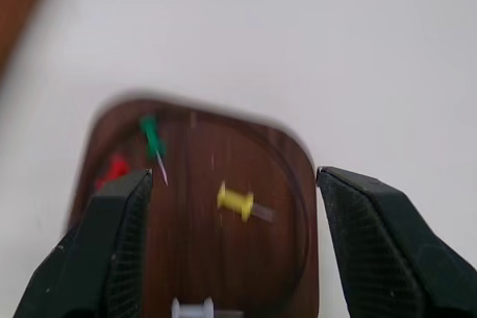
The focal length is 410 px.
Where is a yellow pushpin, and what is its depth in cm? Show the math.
Location: (228, 199)
Endpoints: (218, 192), (272, 220)
Size in pixels = √((272 - 218)² + (220 - 192)²) = 61 px
Physical size ≈ 2.4 cm
Depth = focal length · physical size / size in pixels = 410 · 2.4 / 61 = 16.1 cm
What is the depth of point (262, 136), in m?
0.177
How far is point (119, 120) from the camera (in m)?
0.159
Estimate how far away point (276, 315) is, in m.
0.146
